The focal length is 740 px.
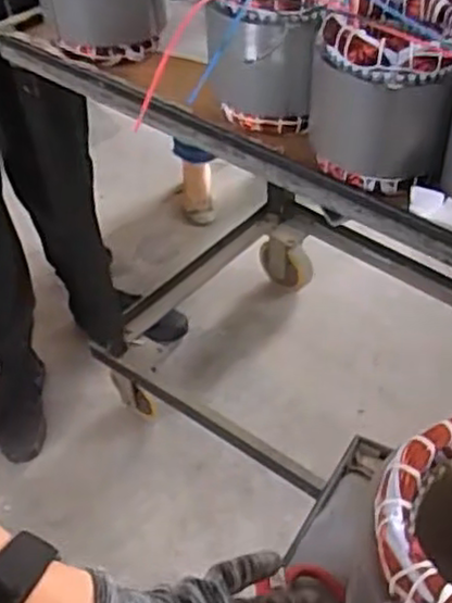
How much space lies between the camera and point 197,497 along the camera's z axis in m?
1.511

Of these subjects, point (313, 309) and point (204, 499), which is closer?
point (204, 499)

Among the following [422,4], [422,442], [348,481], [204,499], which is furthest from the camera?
[204,499]

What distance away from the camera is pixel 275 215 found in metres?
1.699

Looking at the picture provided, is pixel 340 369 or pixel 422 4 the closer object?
pixel 422 4

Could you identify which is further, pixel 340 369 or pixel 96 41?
pixel 340 369

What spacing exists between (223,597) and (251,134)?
57.7 cm

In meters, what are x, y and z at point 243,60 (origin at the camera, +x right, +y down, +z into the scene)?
(0.022, -0.257, 0.821)

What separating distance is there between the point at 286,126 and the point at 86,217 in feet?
2.303

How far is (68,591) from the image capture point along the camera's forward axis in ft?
1.216

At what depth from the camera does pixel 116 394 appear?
1.601m

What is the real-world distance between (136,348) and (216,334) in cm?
27.6

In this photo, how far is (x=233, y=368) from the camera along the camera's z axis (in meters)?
1.656

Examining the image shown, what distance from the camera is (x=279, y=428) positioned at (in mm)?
1629

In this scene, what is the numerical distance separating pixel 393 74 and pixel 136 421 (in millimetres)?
1062

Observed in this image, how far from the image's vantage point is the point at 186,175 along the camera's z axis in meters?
2.100

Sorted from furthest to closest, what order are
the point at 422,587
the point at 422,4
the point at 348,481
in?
the point at 422,4, the point at 348,481, the point at 422,587

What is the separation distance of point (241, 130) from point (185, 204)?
3.852ft

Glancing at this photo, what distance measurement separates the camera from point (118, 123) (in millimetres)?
2241

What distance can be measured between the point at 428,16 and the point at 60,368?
1.137 m

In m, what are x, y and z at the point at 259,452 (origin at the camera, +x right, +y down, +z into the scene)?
(0.059, 0.262, 1.268)

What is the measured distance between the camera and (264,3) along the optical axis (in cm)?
75.4

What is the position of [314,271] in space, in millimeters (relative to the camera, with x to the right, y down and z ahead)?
(215, -71, 1770)
